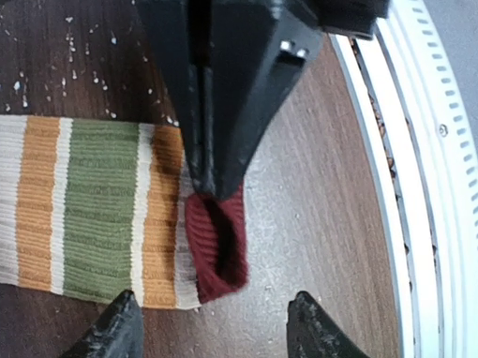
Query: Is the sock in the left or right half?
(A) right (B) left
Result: (B) left
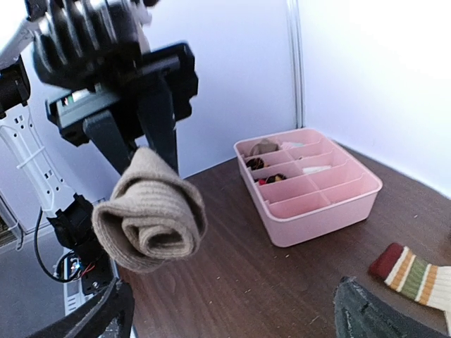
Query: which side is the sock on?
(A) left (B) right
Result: (B) right
